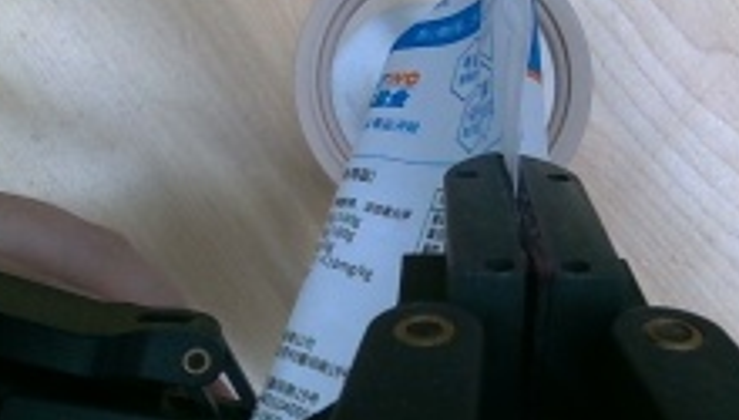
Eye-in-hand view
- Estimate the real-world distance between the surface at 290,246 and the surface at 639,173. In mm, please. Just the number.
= 140
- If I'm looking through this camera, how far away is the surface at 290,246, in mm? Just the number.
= 286
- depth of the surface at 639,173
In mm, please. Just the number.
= 281
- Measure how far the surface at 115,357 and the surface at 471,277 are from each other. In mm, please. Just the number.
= 65
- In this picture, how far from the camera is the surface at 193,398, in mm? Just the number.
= 128
